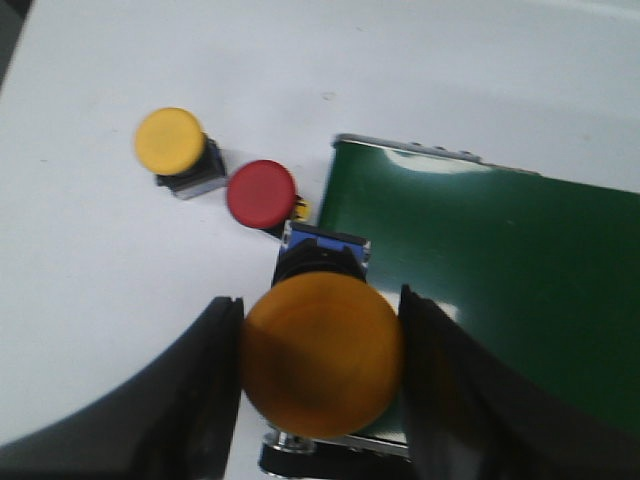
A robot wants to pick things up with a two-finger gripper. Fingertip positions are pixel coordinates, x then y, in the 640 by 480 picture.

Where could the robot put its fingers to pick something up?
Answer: [[146, 192], [221, 121]]

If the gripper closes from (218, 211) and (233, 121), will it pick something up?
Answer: No

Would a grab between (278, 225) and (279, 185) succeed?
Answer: No

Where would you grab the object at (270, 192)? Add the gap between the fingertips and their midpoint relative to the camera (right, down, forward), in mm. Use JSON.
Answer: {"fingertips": [[224, 233], [311, 177]], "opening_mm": 61, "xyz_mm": [-31, -7, 291]}

